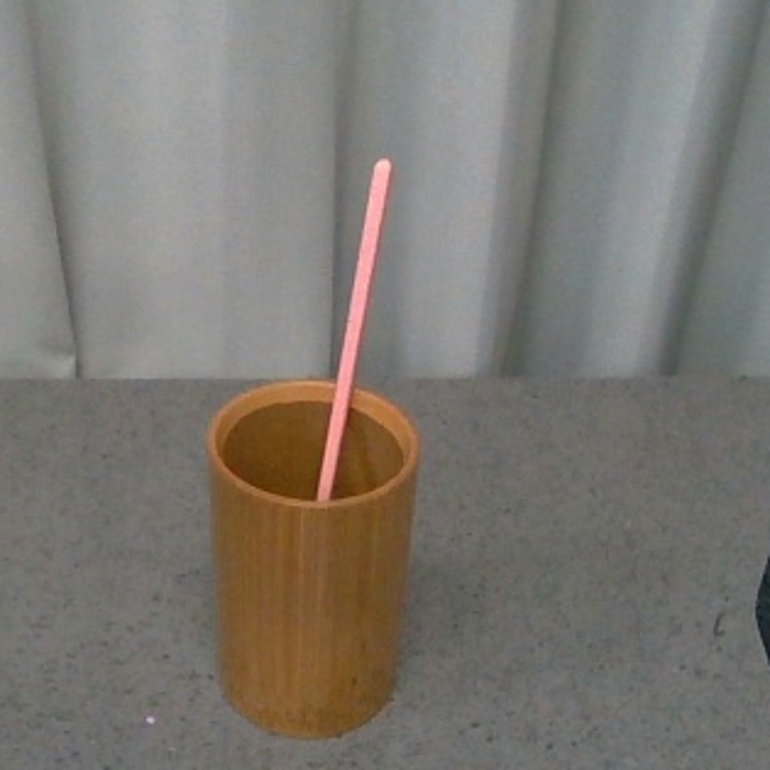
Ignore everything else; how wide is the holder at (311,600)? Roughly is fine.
75 mm
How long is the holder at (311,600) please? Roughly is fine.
149 mm
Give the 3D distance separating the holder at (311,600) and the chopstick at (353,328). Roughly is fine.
109 mm
